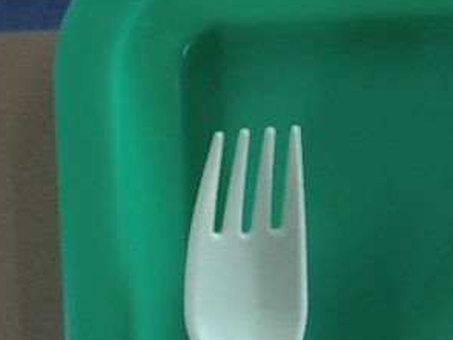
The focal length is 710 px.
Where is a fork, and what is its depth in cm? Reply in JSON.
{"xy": [244, 300], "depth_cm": 14.8}
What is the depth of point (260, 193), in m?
0.16
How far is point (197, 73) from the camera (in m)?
0.18
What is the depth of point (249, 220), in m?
0.16
